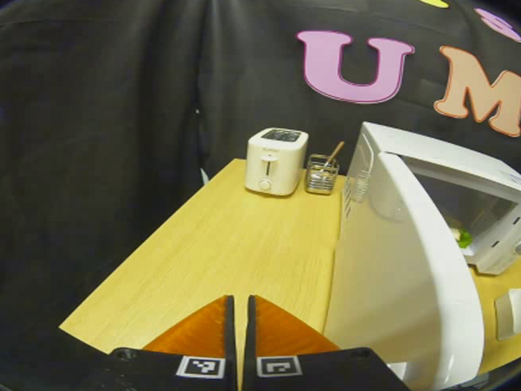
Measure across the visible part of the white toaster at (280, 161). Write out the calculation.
True span: about 13.2 cm
Opposite edges: (246, 157), (302, 165)
Span in the image = sqrt((302 - 246)^2 + (165 - 157)^2) = 57 px
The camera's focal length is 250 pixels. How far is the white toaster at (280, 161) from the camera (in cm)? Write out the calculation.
Distance from the camera = focal length * true span / span in the image = 250 * 13.2 / 57 = 57.9 cm
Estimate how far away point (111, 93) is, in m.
0.431
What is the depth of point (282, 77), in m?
0.633
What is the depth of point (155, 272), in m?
0.376
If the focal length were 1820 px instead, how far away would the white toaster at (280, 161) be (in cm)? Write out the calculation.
Distance from the camera = focal length * true span / span in the image = 1820 * 13.2 / 57 = 421.5 cm
